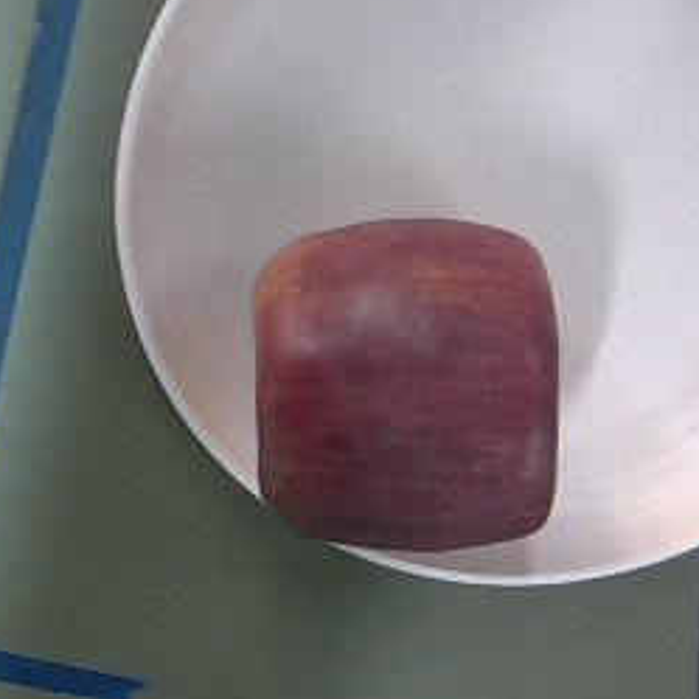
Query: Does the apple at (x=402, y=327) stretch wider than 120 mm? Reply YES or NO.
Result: NO
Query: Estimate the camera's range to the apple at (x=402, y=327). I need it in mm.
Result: 266 mm
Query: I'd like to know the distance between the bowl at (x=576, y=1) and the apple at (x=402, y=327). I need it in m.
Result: 0.102 m
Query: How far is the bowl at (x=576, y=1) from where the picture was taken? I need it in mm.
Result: 315 mm
